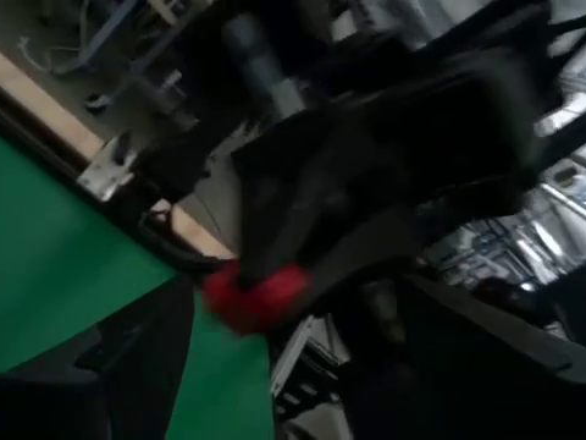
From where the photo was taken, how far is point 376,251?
0.16 metres

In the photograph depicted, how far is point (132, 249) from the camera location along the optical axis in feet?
1.94

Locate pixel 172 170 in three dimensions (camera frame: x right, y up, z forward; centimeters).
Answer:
(-17.8, 7.3, 57.2)

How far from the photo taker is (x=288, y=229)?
134mm

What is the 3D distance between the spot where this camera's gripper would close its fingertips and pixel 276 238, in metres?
0.03

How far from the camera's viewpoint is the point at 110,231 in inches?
22.63

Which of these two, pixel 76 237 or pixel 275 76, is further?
pixel 76 237

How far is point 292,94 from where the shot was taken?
0.552 feet

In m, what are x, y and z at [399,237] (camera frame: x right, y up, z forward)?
(0.045, -0.008, 0.173)

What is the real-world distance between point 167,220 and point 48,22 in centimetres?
277.0

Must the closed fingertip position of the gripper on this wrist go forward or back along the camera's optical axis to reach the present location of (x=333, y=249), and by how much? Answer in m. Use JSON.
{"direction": "forward", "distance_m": 0.042}

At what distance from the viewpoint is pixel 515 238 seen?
453.3cm

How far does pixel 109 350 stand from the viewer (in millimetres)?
61

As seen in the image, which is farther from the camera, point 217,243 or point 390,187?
point 217,243

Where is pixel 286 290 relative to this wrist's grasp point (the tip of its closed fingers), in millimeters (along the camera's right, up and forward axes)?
(-4, -2, 16)

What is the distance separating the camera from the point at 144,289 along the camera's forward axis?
0.56 metres

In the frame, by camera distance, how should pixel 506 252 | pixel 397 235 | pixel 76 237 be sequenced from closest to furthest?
pixel 397 235, pixel 76 237, pixel 506 252

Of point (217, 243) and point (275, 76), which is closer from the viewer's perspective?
point (275, 76)

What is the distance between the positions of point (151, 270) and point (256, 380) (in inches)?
9.87

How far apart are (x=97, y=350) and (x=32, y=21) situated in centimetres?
318.1

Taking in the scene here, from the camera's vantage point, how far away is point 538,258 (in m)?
4.30

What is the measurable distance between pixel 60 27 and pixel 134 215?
9.354 feet

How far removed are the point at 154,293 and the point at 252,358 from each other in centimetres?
63.3

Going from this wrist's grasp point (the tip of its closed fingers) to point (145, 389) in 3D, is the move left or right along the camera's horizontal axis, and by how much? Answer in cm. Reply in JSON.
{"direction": "left", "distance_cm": 2.9}

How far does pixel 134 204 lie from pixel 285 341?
0.37m

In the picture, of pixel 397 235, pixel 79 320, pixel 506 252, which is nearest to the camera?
pixel 397 235

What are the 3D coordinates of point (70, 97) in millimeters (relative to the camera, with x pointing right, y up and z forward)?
(-1338, 738, 2271)
